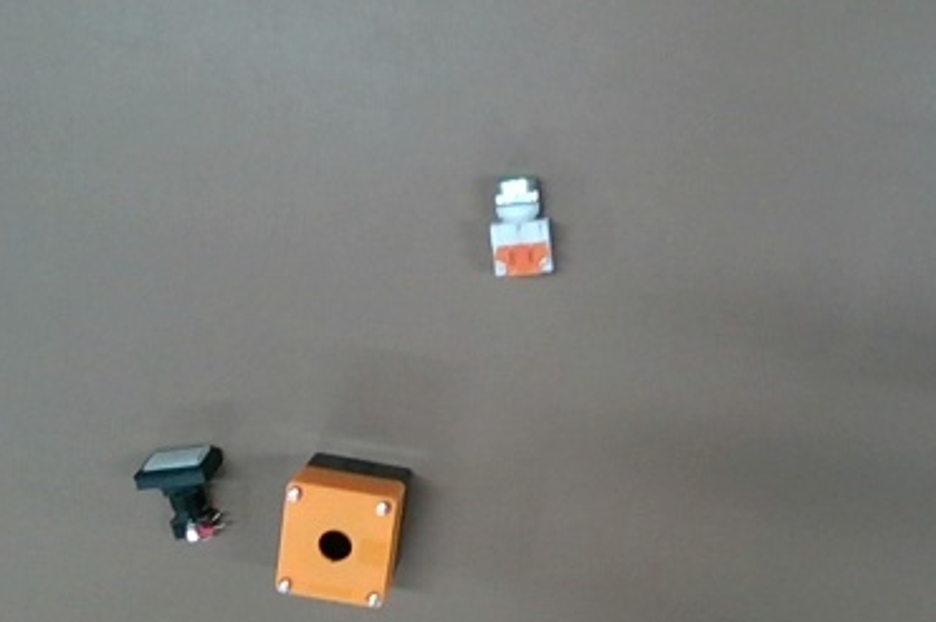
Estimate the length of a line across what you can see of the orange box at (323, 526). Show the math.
True span ≈ 7.7 cm
Endpoints: (281, 519), (398, 539)
Span in pixels = √((398 − 281)² + (539 − 519)²) = 119 px
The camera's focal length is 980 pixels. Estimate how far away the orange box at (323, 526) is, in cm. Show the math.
Depth = focal length × true span / span in pixels = 980 × 7.7 / 119 = 63.4 cm
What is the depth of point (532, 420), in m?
0.680
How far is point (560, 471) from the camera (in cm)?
68.7
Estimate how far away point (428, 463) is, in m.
0.688
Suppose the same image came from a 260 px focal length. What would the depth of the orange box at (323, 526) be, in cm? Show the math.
Depth = focal length × true span / span in pixels = 260 × 7.7 / 119 = 16.8 cm
